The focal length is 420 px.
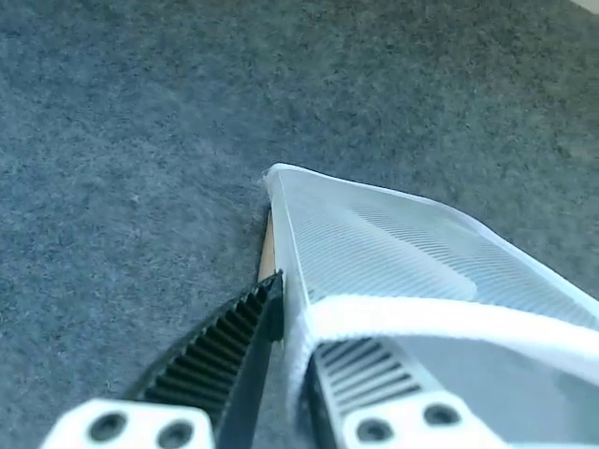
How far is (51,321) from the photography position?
0.301 meters

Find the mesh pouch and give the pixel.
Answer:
(393, 247)

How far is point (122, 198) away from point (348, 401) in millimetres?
279

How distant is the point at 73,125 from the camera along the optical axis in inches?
12.77

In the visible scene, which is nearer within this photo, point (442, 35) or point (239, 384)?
point (239, 384)

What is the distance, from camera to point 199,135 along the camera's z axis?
330 mm

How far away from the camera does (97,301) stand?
0.305 meters

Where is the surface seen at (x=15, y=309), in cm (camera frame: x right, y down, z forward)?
(-20.1, 6.0, 30.0)

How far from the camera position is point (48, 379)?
295mm

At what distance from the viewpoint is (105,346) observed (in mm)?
301

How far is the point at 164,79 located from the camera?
0.335 meters

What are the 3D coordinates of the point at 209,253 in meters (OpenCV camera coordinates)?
(-0.068, 0.022, 0.316)

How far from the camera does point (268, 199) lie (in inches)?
12.84

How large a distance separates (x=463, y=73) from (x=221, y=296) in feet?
0.881

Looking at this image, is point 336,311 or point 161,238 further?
point 161,238

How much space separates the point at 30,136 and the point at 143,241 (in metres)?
0.119

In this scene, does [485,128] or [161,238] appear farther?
[485,128]

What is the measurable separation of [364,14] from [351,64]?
1.83 inches
